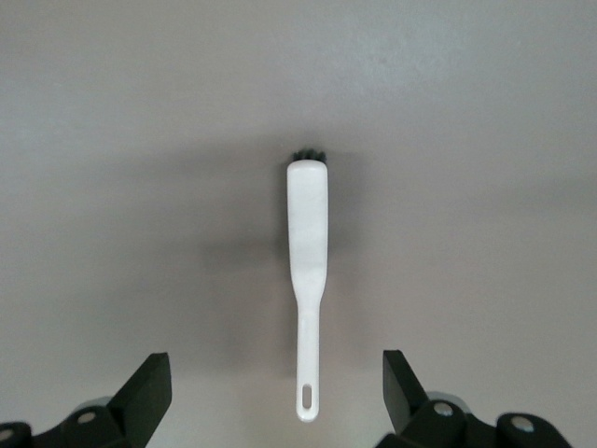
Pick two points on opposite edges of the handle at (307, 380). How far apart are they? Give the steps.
True span: about 12.2 cm
Edge pixels: (307, 311), (307, 421)
Span in the image = 421 - 311 = 110 px
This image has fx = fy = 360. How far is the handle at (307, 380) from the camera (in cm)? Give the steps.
Depth = focal length * true span / span in the image = 360 * 12.2 / 110 = 39.9 cm
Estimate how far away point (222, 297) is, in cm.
44.2
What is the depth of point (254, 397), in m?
0.490
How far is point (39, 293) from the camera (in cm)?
45.2
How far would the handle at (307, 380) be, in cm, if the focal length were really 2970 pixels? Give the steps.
Depth = focal length * true span / span in the image = 2970 * 12.2 / 110 = 329.4 cm
